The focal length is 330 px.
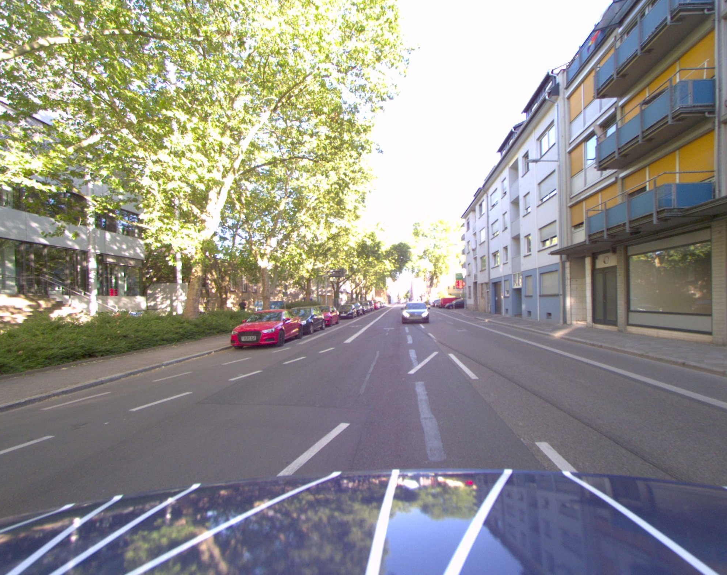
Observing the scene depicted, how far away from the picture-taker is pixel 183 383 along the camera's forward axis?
8.00 m

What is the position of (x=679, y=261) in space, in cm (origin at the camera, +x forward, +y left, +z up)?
(1157, -1214, 101)

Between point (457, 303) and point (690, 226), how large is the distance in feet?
145

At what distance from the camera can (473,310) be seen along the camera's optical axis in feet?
127

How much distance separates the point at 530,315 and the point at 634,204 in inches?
522

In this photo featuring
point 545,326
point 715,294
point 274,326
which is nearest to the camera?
point 715,294

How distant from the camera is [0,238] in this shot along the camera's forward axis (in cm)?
2022

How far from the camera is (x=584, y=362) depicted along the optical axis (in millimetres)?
8096

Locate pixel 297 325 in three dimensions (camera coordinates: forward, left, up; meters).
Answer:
(15.23, 2.80, -1.73)

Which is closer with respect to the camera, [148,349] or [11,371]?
[11,371]

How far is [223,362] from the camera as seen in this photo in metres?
10.7

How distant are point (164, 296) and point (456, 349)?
37904 mm

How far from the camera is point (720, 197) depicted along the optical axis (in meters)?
8.01

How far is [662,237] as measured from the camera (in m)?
10.0

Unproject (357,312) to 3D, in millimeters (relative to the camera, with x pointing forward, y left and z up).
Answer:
(35055, 299, -2671)

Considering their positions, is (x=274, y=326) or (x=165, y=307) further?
(x=165, y=307)

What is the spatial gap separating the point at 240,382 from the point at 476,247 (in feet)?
113

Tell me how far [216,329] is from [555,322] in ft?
57.9

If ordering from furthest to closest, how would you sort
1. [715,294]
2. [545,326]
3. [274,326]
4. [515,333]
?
[545,326], [515,333], [274,326], [715,294]

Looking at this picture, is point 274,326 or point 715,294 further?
point 274,326

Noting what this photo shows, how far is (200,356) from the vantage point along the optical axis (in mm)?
11721

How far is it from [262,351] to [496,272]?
76.4 feet

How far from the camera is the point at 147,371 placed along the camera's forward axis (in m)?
9.46
